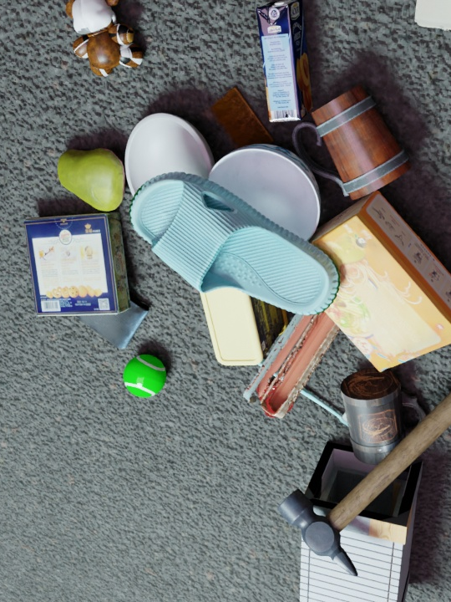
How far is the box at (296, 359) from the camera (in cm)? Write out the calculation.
Edges: (325, 312), (264, 411)
Real size ≈ 15.5 cm
Size in pixels = √((325 - 264)² + (411 - 312)²) = 116 px
Focal length ≈ 770 px
Distance from the camera = focal length · real size / size in pixels = 770 · 15.5 / 116 = 102.9 cm
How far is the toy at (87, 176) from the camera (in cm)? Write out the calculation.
Edges: (58, 180), (125, 180)
Real size ≈ 9.2 cm
Size in pixels = 125 - 58 = 67 px
Distance from the camera = focal length · real size / size in pixels = 770 · 9.2 / 67 = 105.7 cm
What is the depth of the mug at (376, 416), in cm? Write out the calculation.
Edges: (364, 368), (377, 464)
Real size ≈ 13.2 cm
Size in pixels = √((377 - 364)² + (464 - 368)²) = 97 px
Distance from the camera = focal length · real size / size in pixels = 770 · 13.2 / 97 = 104.8 cm
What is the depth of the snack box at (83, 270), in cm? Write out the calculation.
Edges: (29, 262), (126, 262)
Real size ≈ 14.0 cm
Size in pixels = 126 - 29 = 97 px
Distance from the camera = focal length · real size / size in pixels = 770 · 14.0 / 97 = 111.1 cm
